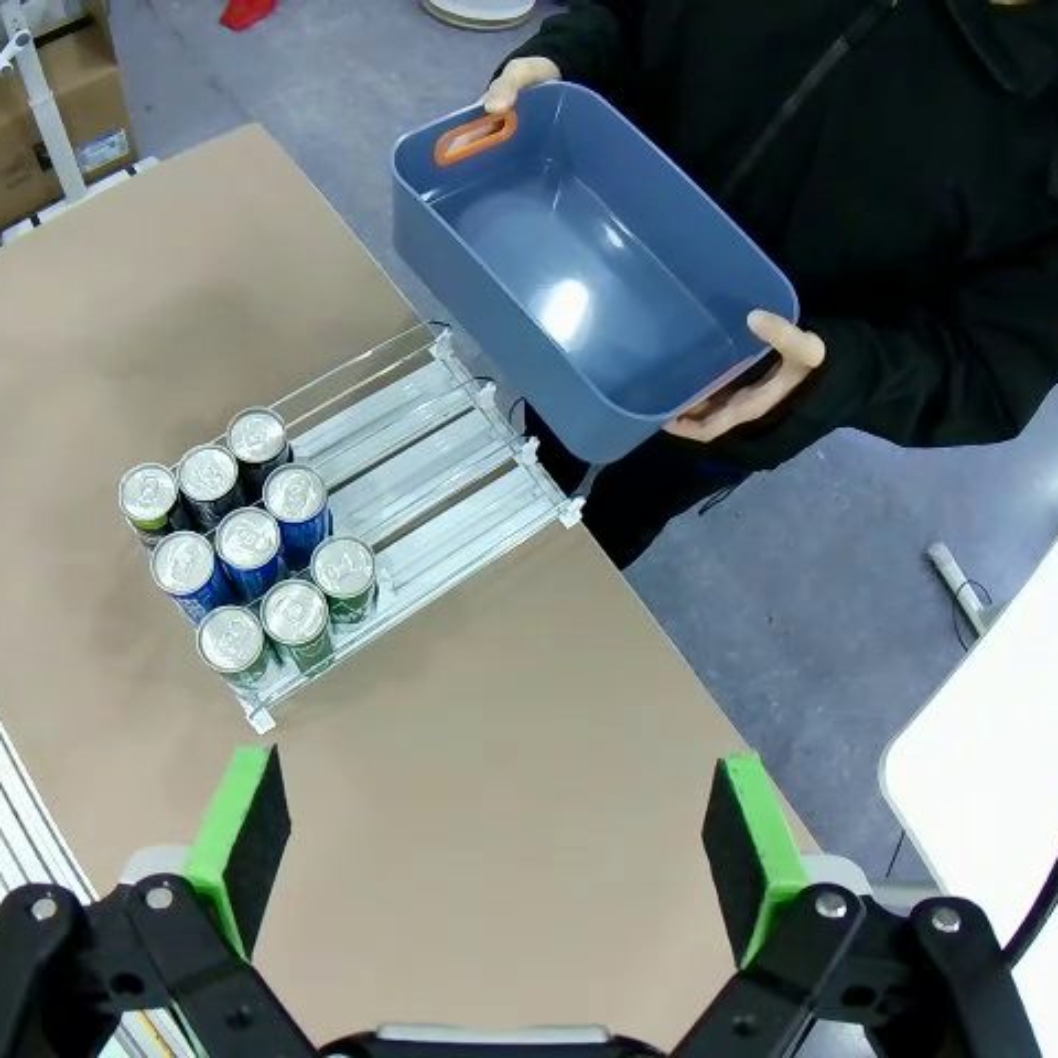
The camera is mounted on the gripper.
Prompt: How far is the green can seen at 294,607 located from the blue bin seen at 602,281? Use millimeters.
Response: 356 millimeters

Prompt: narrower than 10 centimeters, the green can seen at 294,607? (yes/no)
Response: yes

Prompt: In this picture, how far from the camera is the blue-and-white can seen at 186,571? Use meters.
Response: 0.589 meters

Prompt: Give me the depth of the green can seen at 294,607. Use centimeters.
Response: 59.4 centimeters

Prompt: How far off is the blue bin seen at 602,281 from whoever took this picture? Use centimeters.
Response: 61.2 centimeters

